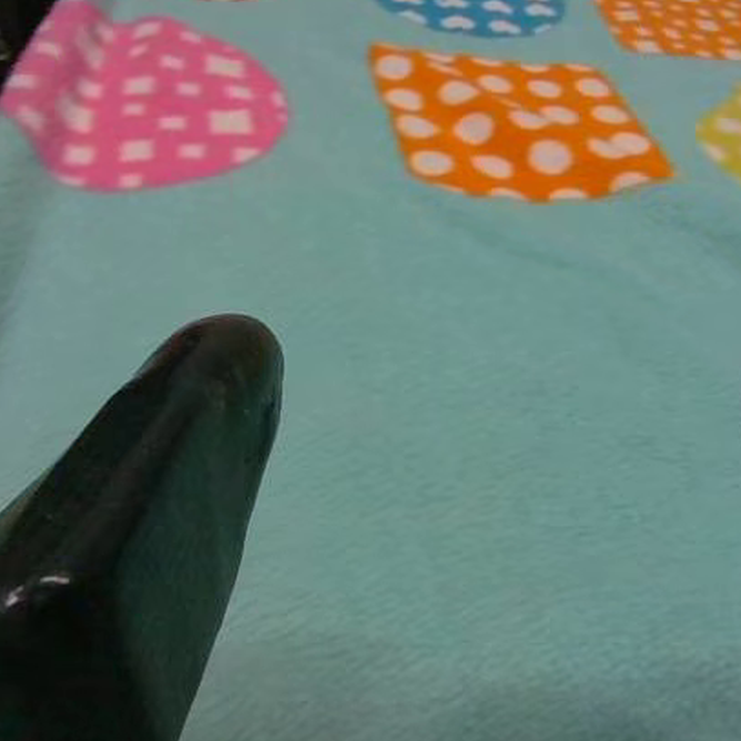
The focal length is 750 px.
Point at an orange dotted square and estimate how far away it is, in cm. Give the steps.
Pixel: (485, 126)
Edges: (391, 116), (653, 143)
Apparent size = √((653 − 391)² + (143 − 116)²) = 263 px
Actual size ≈ 13.2 cm
Distance = focal length × actual size / apparent size = 750 × 13.2 / 263 = 37.6 cm
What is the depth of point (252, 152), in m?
0.307
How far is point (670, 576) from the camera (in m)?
0.197
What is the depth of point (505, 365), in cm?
24.6
